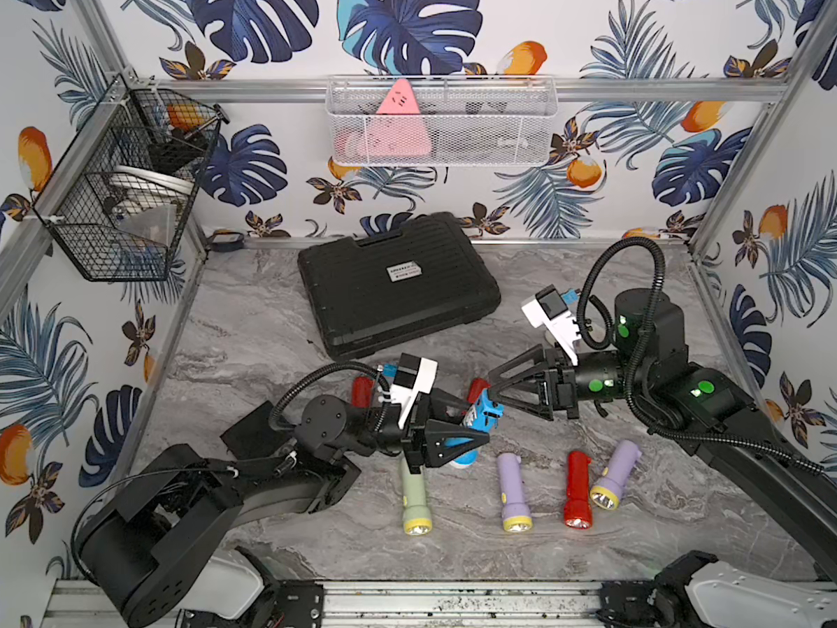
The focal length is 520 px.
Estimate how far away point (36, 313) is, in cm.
74.8
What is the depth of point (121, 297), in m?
0.970
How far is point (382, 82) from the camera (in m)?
0.955
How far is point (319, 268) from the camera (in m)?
1.102
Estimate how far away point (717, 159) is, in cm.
109.6
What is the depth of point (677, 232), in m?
1.286
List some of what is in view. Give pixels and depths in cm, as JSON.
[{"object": "red flashlight front", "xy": [579, 514], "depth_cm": 82.9}, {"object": "aluminium base rail", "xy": [361, 615], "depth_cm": 77.2}, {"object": "black wire basket", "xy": [115, 208], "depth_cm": 85.3}, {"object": "black plastic tool case", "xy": [370, 291], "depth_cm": 106.8}, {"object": "small black box", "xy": [242, 436], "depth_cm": 91.3}, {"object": "dark tape roll", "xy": [227, 240], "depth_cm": 123.8}]
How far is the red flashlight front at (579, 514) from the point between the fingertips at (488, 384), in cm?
33.6
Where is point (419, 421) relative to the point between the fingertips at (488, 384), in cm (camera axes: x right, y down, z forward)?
-8.6, 4.2, -1.5
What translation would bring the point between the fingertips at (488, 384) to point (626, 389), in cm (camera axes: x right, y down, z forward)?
14.1, -0.8, -8.2
